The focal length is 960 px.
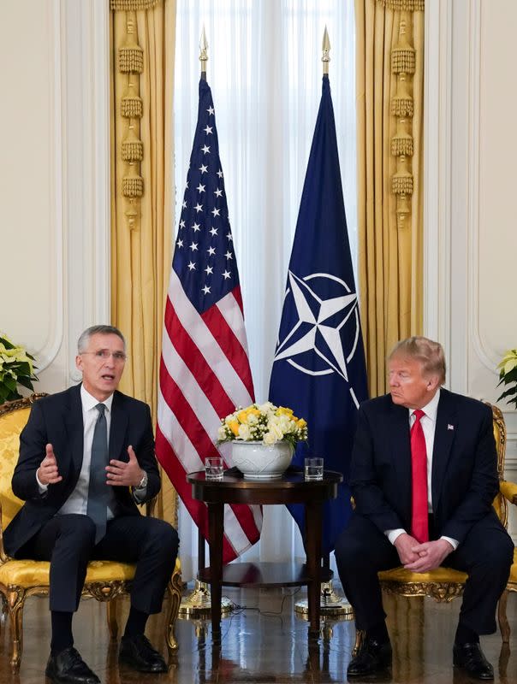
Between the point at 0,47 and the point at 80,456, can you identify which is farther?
the point at 0,47

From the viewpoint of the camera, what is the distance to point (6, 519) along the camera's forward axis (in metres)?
4.17

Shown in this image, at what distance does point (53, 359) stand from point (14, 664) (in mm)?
2063

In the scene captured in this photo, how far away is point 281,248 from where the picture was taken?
18.7 feet

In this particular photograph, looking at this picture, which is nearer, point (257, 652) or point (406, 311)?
point (257, 652)

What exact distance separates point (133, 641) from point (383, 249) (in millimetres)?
2764

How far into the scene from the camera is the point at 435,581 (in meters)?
3.81

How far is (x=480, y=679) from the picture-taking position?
12.1ft

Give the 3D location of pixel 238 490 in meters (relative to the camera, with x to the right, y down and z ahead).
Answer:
(-0.09, 0.66, 4.23)

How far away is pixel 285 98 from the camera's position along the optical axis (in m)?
5.69

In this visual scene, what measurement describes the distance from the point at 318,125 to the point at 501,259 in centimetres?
133

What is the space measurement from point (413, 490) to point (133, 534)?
1.17 metres

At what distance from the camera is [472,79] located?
5.55 meters

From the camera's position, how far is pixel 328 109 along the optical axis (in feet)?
17.0

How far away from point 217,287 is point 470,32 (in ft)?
7.05

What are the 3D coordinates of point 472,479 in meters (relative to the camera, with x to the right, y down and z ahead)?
(0.89, 0.57, 3.99)

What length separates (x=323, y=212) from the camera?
16.9 ft

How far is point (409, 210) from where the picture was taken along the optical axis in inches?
221

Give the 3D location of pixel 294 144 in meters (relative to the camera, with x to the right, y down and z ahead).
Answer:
(0.22, -1.18, 5.72)

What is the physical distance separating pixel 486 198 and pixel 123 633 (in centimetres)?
316

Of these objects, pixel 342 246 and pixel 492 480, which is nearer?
pixel 492 480
